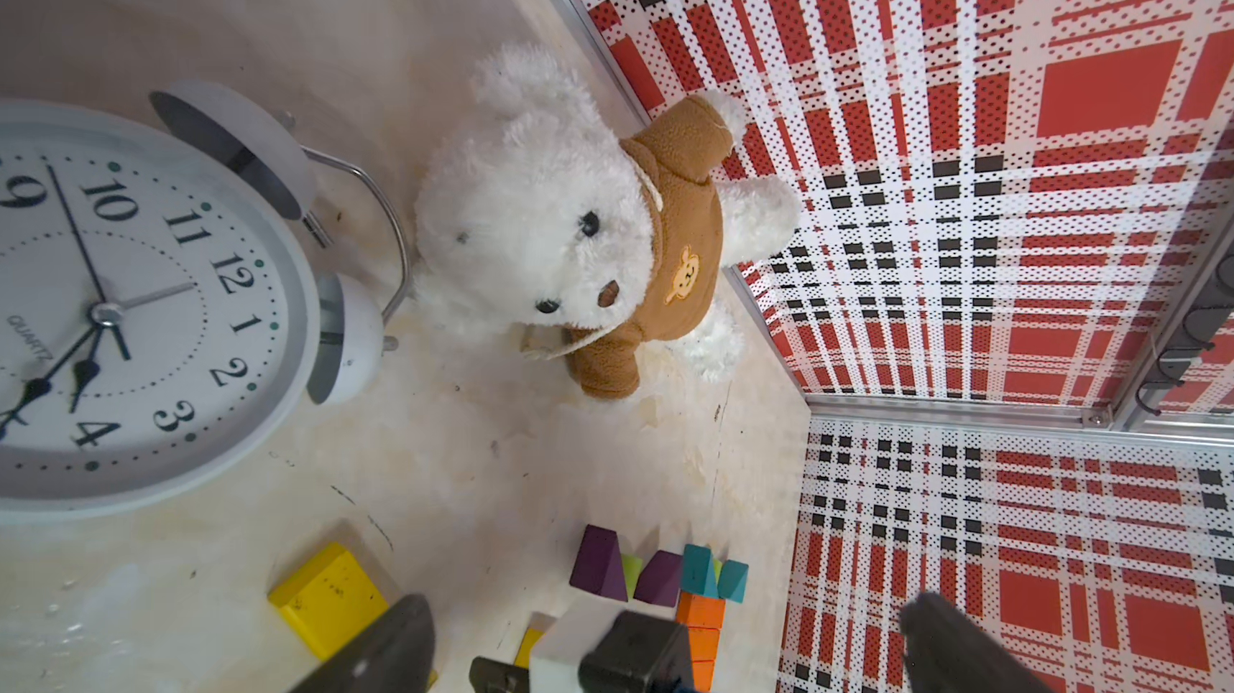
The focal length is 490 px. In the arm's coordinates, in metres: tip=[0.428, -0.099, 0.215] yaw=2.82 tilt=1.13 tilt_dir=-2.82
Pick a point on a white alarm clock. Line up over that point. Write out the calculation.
White alarm clock: at (144, 299)
Where the gripper would land: (245, 510)
Gap right in the image ≈ -0.044 m
Gap up in the image ≈ 0.069 m
Image right, in the arm's axes = (cos(yaw), sin(yaw)) = (cos(2.82), sin(2.82)) = (-0.949, 0.316)
Image up, in the arm's axes = (-sin(yaw), cos(yaw)) = (-0.316, -0.949)
Move = gap right × image right + gap up × image up = -0.044 × (-0.949, 0.316) + 0.069 × (-0.316, -0.949) = (0.020, -0.079) m
Goal = tip + move = (0.428, -0.099) + (0.020, -0.079) = (0.448, -0.178) m
Distance to move = √(0.020² + (-0.079)²) = 0.081 m
Lined up before moving (within 0.02 m)? 0.081 ≥ 0.02, so no
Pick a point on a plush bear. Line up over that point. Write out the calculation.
Plush bear: at (581, 230)
Where the gripper would land: (245, 510)
Gap right in the image ≈ 0.090 m
Gap up in the image ≈ 0.118 m
Image right, in the arm's axes = (cos(yaw), sin(yaw)) = (cos(2.82), sin(2.82)) = (-0.949, 0.316)
Image up, in the arm's axes = (-sin(yaw), cos(yaw)) = (-0.316, -0.949)
Move = gap right × image right + gap up × image up = 0.090 × (-0.949, 0.316) + 0.118 × (-0.316, -0.949) = (-0.123, -0.084) m
Goal = tip + move = (0.428, -0.099) + (-0.123, -0.084) = (0.305, -0.183) m
Distance to move = √((-0.123)² + (-0.084)²) = 0.149 m
Lined up before moving (within 0.02 m)? 0.149 ≥ 0.02, so no
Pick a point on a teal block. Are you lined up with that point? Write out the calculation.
Teal block: at (700, 571)
Where the gripper would land: (245, 510)
Gap right in the image ≈ 0.364 m
Gap up in the image ≈ -0.119 m
Image right, in the arm's axes = (cos(yaw), sin(yaw)) = (cos(2.82), sin(2.82)) = (-0.949, 0.316)
Image up, in the arm's axes = (-sin(yaw), cos(yaw)) = (-0.316, -0.949)
Move = gap right × image right + gap up × image up = 0.364 × (-0.949, 0.316) + (-0.119) × (-0.316, -0.949) = (-0.308, 0.228) m
Goal = tip + move = (0.428, -0.099) + (-0.308, 0.228) = (0.120, 0.129) m
Distance to move = √((-0.308)² + 0.228²) = 0.383 m
Lined up (within 0.02 m)? 0.383 ≥ 0.02, so no
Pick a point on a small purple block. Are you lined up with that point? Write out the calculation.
Small purple block: at (657, 587)
Where the gripper would land: (245, 510)
Gap right in the image ≈ 0.291 m
Gap up in the image ≈ -0.112 m
Image right, in the arm's axes = (cos(yaw), sin(yaw)) = (cos(2.82), sin(2.82)) = (-0.949, 0.316)
Image up, in the arm's axes = (-sin(yaw), cos(yaw)) = (-0.316, -0.949)
Move = gap right × image right + gap up × image up = 0.291 × (-0.949, 0.316) + (-0.112) × (-0.316, -0.949) = (-0.241, 0.198) m
Goal = tip + move = (0.428, -0.099) + (-0.241, 0.198) = (0.187, 0.099) m
Distance to move = √((-0.241)² + 0.198²) = 0.312 m
Lined up (within 0.02 m)? 0.312 ≥ 0.02, so no
